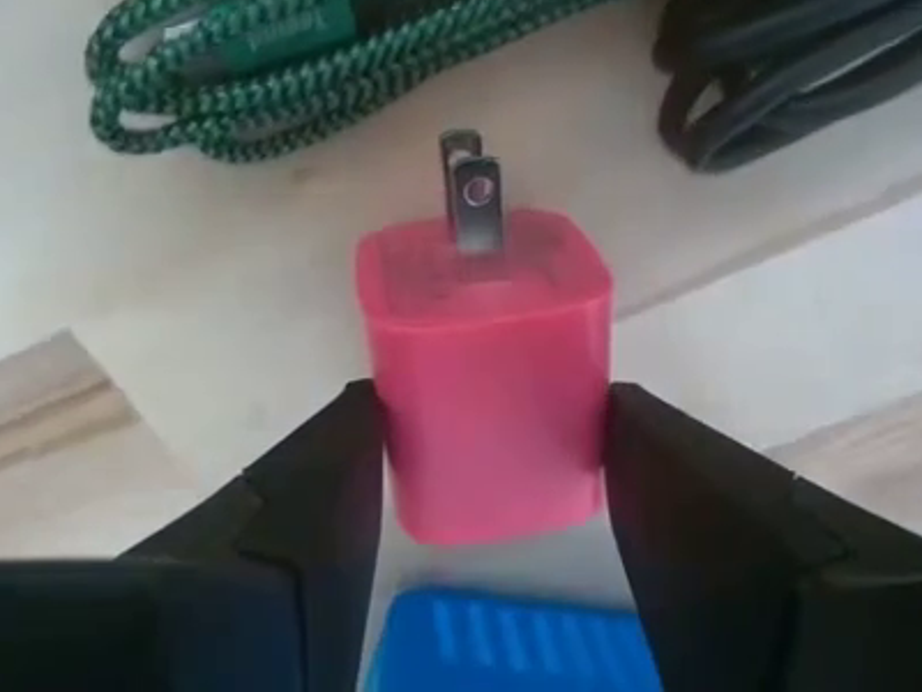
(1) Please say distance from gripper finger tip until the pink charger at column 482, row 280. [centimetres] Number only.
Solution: 2.3
